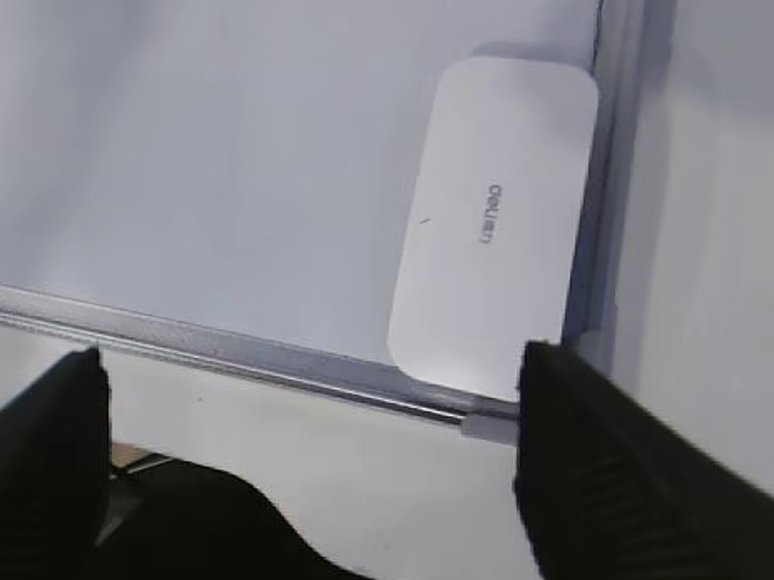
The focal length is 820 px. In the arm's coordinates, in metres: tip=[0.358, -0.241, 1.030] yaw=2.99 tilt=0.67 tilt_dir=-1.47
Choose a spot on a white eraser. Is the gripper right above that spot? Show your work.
White eraser: at (482, 290)
Where the gripper would land: (404, 401)
Offset right in the picture ≈ 0.031 m
Offset up in the picture ≈ 0.039 m
Picture right, in the arm's axes = (cos(yaw), sin(yaw)) = (cos(2.99), sin(2.99)) = (-0.989, 0.151)
Picture up, in the arm's axes = (-sin(yaw), cos(yaw)) = (-0.151, -0.989)
Move = offset right × picture right + offset up × picture up = 0.031 × (-0.989, 0.151) + 0.039 × (-0.151, -0.989) = (-0.037, -0.034) m
Target = tip + move = (0.358, -0.241) + (-0.037, -0.034) = (0.321, -0.275) m
Distance to move = √((-0.037)² + (-0.034)²) = 0.050 m
Lined up (within 0.02 m)? 0.050 ≥ 0.02, so no
